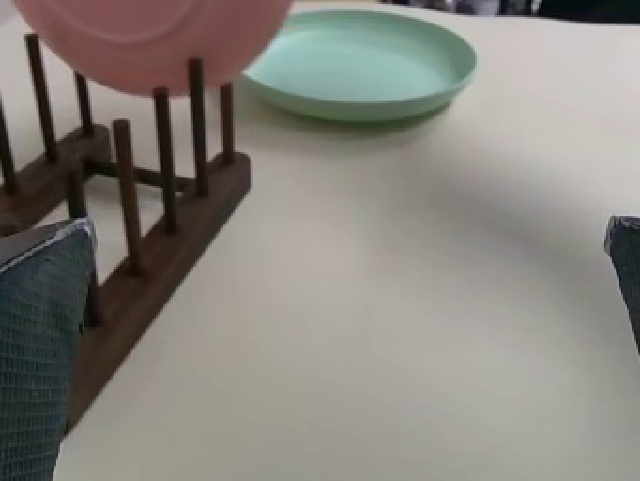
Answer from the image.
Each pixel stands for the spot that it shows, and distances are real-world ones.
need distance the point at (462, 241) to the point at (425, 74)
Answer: 0.213 m.
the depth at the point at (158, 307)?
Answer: 0.323 m.
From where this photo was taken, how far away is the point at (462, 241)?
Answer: 0.382 m.
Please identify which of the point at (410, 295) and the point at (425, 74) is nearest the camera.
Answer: The point at (410, 295).
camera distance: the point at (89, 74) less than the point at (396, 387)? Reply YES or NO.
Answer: NO.
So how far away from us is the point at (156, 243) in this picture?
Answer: 0.345 m.
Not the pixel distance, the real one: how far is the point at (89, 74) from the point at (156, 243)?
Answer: 0.099 m.
